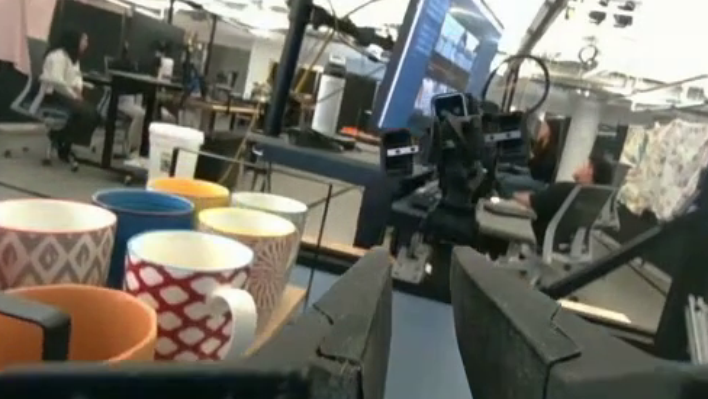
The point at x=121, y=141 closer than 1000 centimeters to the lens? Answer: yes
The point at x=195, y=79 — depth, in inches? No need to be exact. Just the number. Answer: 179
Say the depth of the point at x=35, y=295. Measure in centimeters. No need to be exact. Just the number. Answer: 25
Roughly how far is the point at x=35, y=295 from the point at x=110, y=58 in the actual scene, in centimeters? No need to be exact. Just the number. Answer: 448
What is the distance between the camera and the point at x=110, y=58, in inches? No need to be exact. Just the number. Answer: 161
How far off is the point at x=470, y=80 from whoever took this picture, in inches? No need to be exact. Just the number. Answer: 55
